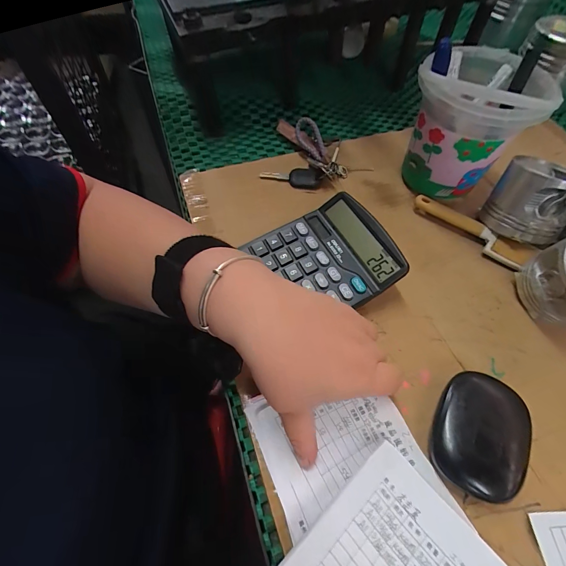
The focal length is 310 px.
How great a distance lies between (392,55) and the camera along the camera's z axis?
53.6 cm

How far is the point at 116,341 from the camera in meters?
0.288

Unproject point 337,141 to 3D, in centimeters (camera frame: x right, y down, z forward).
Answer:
(8.1, -20.6, 45.0)

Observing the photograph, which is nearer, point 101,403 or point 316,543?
point 316,543

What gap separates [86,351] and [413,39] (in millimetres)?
636

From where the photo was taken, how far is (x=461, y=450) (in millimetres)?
220

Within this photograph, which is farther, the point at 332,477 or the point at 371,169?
the point at 371,169

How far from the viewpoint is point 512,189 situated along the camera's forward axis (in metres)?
0.333

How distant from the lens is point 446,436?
22.7 cm

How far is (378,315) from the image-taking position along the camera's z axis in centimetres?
30.2

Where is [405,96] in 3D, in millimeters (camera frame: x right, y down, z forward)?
(208, -316, 521)

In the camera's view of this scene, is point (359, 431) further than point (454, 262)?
No

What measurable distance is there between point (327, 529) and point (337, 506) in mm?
14

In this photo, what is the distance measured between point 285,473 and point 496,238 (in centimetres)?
32.8

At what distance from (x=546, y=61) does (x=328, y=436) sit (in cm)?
66.4

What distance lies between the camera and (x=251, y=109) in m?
0.471

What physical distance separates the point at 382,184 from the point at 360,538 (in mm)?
367

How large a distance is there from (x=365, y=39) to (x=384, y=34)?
1.15 inches

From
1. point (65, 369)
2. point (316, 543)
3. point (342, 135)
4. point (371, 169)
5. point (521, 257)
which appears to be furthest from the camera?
point (342, 135)

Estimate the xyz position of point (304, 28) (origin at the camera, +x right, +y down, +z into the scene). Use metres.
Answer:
(0.027, -0.312, 0.380)

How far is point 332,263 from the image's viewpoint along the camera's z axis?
0.995 feet

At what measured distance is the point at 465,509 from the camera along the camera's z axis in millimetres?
219

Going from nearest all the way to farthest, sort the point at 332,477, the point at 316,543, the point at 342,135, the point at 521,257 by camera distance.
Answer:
the point at 316,543
the point at 332,477
the point at 521,257
the point at 342,135
